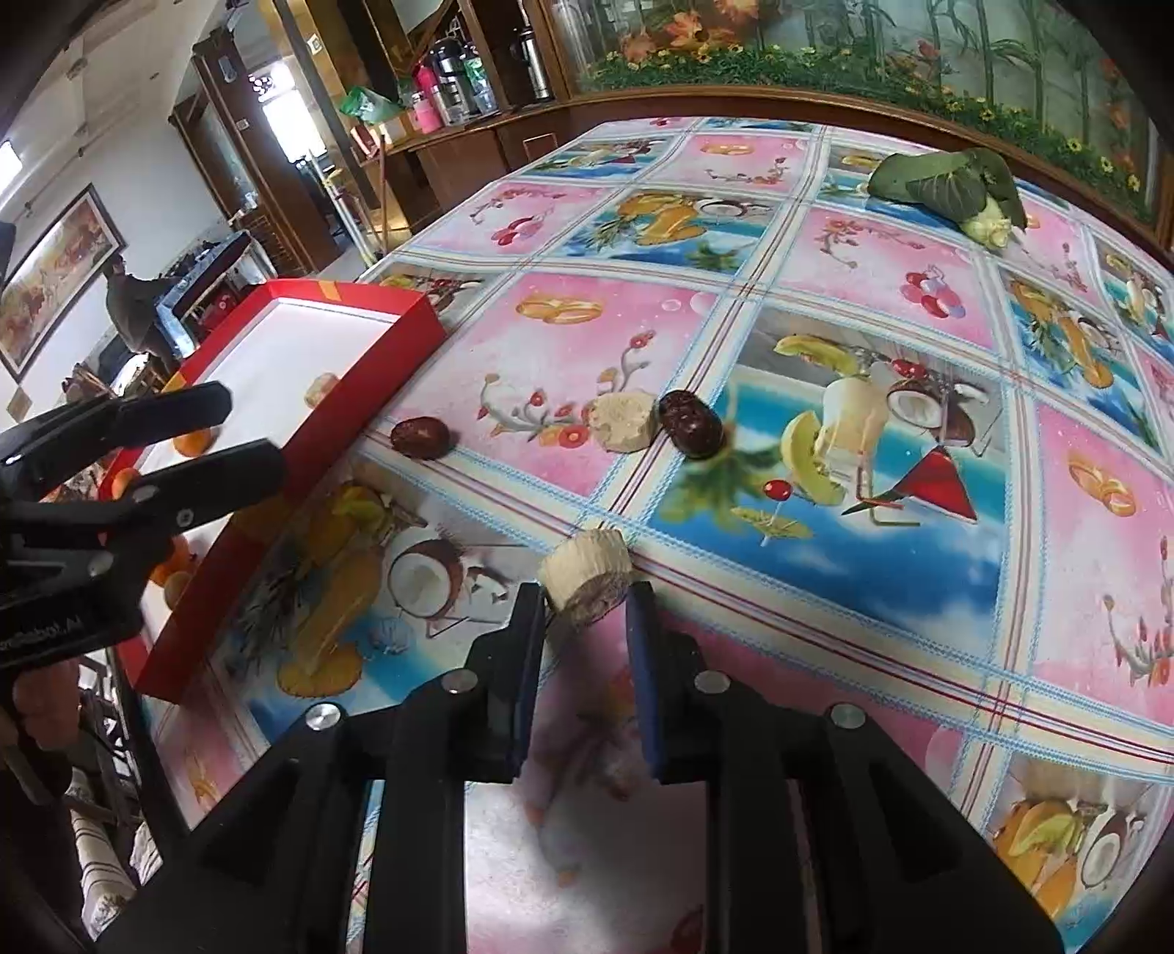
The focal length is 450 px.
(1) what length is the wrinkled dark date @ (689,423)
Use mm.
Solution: 27
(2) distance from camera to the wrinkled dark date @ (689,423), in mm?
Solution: 145
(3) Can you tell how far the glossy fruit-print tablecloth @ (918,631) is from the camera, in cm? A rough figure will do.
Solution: 10
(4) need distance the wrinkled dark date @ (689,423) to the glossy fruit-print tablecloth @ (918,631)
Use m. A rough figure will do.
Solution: 0.10
